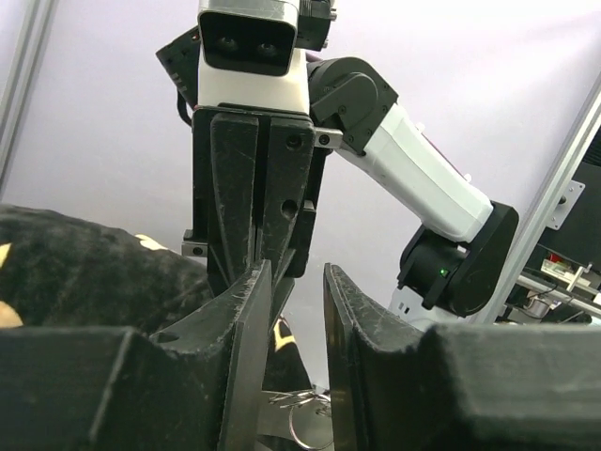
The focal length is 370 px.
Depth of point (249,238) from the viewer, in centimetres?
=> 17.7 centimetres
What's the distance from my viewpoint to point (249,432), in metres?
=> 0.090 metres
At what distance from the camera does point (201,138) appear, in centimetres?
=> 18.5 centimetres
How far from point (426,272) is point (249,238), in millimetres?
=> 298 millimetres
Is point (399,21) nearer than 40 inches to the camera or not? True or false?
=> true
